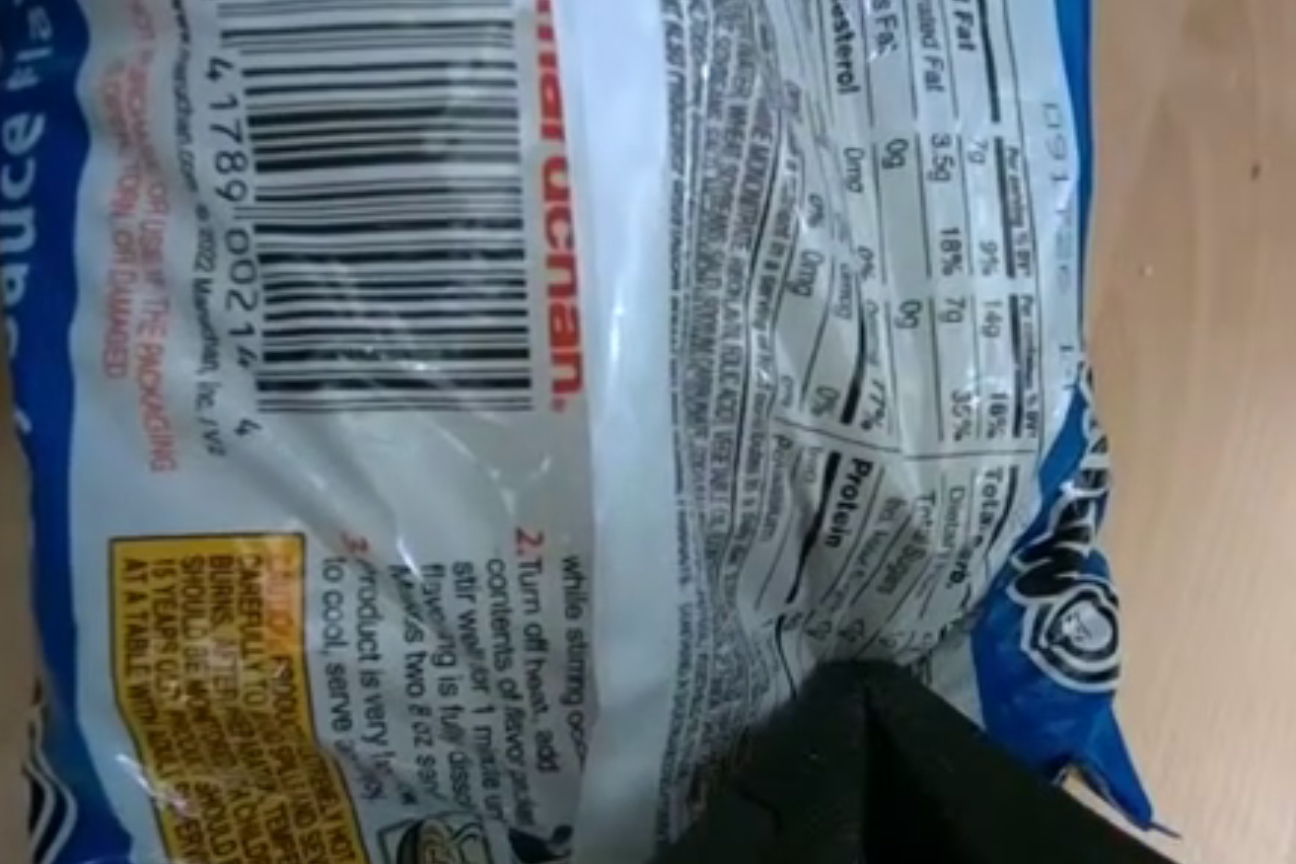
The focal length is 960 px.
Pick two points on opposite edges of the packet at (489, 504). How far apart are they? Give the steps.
Actual span ≈ 10.8 cm
Edges: (34, 522), (1107, 480)
Span in pixels = √((1107 - 34)² + (522 - 480)²) = 1074 px
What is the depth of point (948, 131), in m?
0.105
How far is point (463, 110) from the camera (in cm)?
8.3
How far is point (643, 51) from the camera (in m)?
0.087
